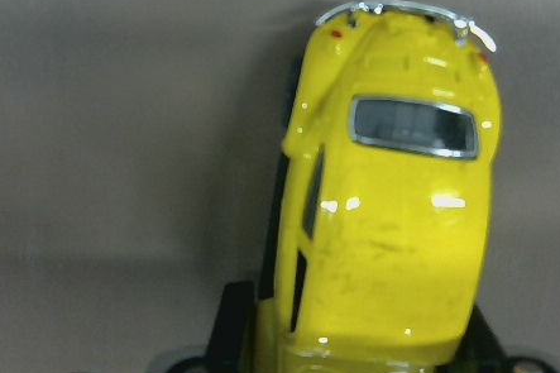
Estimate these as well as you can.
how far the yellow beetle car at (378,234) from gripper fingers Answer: ~5.6 cm
